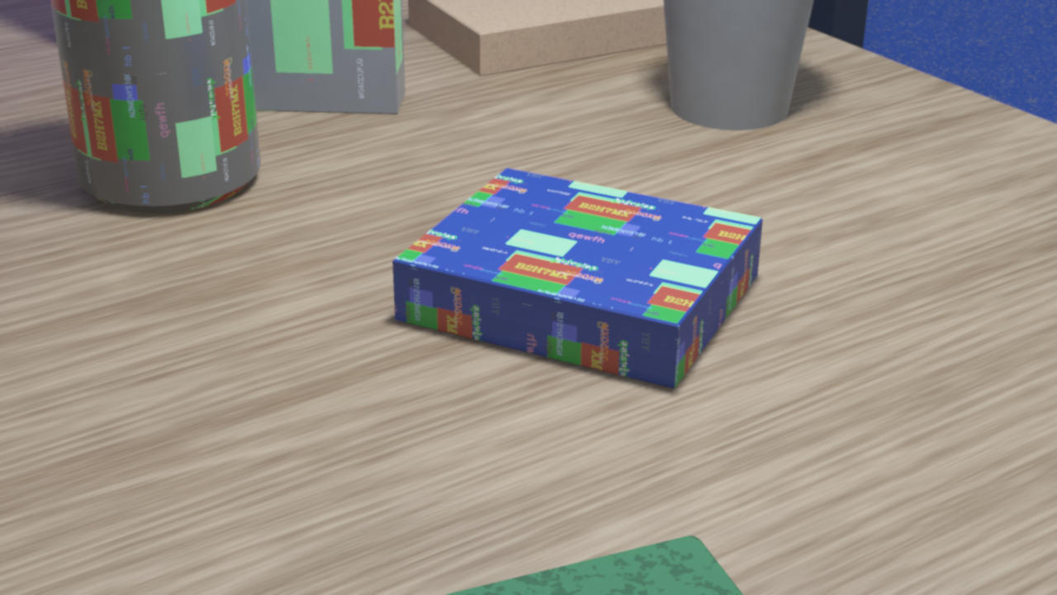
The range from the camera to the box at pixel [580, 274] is 53 cm.
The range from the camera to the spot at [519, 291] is 52 cm.
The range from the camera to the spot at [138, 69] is 59 cm.
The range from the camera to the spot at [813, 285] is 58 cm.
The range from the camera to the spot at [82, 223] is 62 cm.
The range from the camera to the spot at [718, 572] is 38 cm.
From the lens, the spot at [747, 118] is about 71 cm away.
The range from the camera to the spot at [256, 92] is 73 cm.
